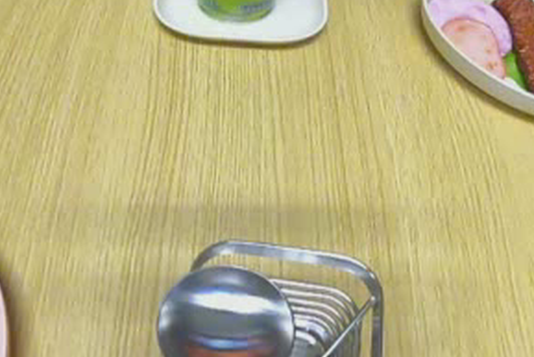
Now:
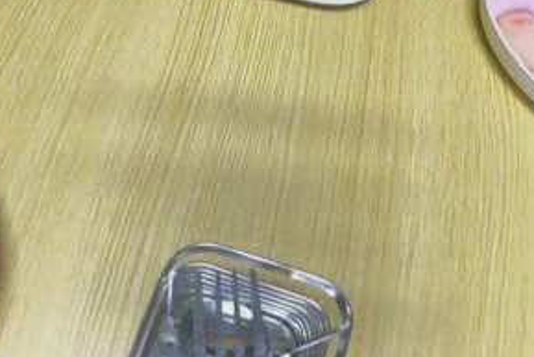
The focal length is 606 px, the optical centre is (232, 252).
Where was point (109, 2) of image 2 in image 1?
[78, 70]
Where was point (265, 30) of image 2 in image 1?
[231, 74]
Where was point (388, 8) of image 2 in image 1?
[341, 37]
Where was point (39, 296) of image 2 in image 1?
[62, 351]
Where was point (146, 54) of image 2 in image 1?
[123, 111]
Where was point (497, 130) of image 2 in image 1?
[466, 130]
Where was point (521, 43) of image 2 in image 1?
[469, 46]
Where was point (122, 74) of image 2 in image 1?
[104, 132]
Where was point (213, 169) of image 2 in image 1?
[209, 205]
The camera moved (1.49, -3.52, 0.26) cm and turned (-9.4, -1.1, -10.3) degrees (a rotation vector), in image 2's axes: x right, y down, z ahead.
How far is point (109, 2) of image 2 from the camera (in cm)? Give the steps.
Match in image 1: (78, 70)
Lens distortion: too large to triangulate
Estimated depth ≈ 37.2 cm
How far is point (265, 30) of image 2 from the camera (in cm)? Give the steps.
Match in image 1: (231, 74)
Lens distortion: too large to triangulate
Estimated depth ≈ 37.5 cm
